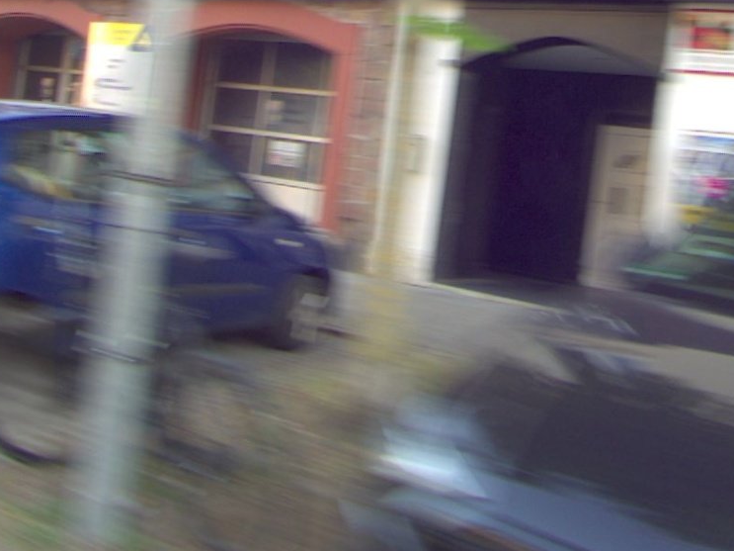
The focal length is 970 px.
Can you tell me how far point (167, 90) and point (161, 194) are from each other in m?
0.36

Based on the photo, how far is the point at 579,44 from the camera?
30.1 ft

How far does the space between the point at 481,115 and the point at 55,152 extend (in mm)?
5773

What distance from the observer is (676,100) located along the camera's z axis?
28.2 ft

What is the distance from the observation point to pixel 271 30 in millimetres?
11715

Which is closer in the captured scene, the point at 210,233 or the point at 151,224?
the point at 151,224

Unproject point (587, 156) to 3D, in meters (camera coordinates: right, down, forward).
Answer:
(2.69, -1.38, 11.61)

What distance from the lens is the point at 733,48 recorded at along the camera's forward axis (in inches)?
325

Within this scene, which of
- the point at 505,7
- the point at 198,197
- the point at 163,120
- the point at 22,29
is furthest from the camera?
the point at 22,29

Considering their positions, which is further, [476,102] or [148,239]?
[476,102]

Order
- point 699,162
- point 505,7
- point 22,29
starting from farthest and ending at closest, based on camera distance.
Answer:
point 22,29 → point 505,7 → point 699,162

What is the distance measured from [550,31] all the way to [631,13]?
2.84ft

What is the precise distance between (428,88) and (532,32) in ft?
17.0

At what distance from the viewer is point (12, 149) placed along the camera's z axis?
17.8 ft

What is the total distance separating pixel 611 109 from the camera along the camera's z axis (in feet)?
37.3

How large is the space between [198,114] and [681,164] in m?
7.66

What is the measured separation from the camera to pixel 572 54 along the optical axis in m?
10.1

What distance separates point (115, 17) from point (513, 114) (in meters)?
5.61

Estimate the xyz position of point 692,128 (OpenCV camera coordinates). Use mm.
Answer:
(2955, -1280, 8517)

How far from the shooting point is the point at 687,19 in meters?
8.51

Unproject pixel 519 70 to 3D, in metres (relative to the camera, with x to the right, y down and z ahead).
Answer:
(1.94, -2.51, 12.15)

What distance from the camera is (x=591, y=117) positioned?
1154cm

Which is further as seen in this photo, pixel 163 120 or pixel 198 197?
pixel 198 197
